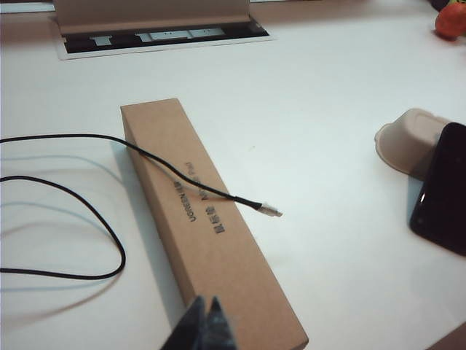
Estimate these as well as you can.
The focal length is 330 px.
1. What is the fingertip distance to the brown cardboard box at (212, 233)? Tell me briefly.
Close to 18.9 cm.
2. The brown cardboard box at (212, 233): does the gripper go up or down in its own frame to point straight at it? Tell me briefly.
Go down.
